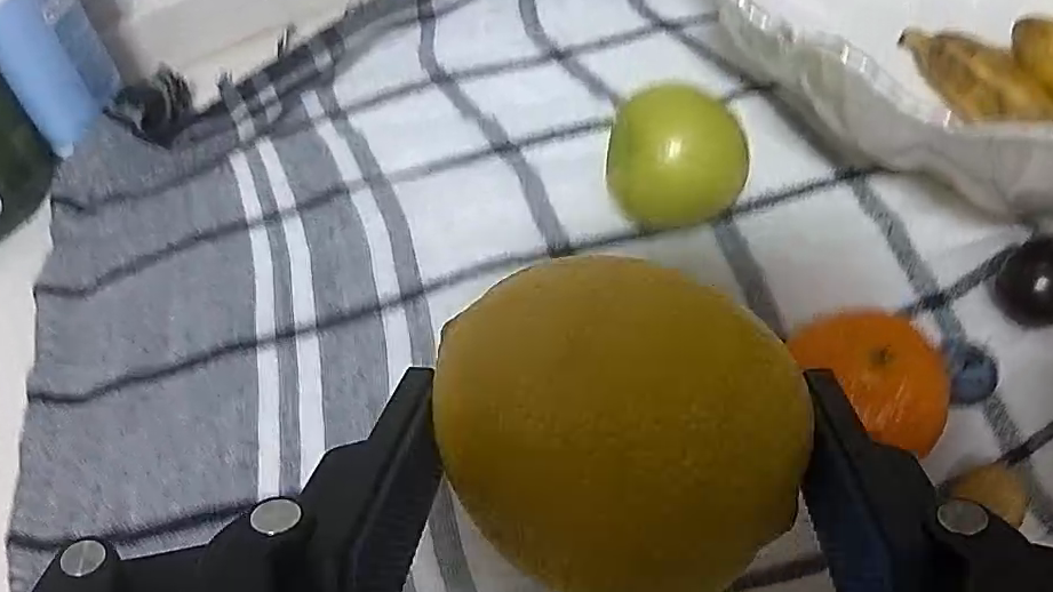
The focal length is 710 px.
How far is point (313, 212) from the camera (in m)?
0.27
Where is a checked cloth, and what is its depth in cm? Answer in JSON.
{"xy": [240, 289], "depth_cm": 24.3}
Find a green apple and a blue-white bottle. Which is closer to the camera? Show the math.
Green apple: pixel (679, 144), depth ≈ 21.7 cm
Blue-white bottle: pixel (56, 88), depth ≈ 28.3 cm
Comparison: 21.7 < 28.3
Closer to the camera: green apple
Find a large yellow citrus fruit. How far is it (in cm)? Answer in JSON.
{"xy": [622, 423], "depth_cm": 8.5}
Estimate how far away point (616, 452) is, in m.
0.08
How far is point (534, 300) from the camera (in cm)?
10.1
